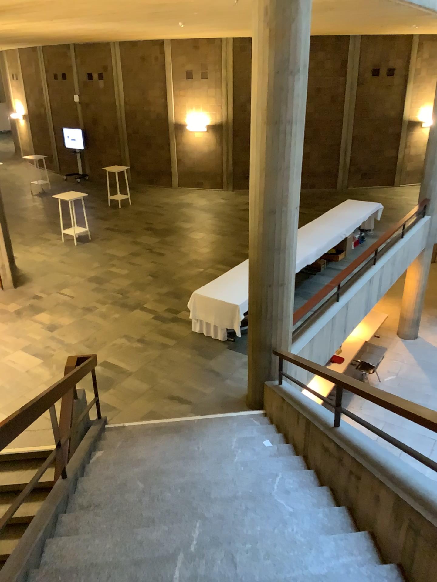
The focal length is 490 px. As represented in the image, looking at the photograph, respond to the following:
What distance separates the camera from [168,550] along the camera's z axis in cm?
276

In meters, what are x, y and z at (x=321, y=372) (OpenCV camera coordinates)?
(0.73, 0.62, 3.42)

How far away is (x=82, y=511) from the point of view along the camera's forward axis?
10.9ft

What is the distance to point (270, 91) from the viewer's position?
178 inches

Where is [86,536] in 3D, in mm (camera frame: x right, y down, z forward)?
(-799, 1537, 2957)

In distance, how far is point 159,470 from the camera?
13.3 feet

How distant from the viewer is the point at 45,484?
3.47 m

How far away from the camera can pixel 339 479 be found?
3297 mm

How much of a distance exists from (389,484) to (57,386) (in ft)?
7.18

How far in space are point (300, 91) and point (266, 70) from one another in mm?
388

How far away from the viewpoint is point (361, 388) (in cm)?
288

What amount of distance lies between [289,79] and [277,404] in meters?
3.12

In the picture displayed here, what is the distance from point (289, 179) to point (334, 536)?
10.3 feet

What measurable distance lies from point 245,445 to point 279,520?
4.92 feet

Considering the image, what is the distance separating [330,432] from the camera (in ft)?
11.5

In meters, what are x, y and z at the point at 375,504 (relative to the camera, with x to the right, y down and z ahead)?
(0.89, 1.24, 2.72)

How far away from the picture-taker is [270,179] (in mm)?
4793
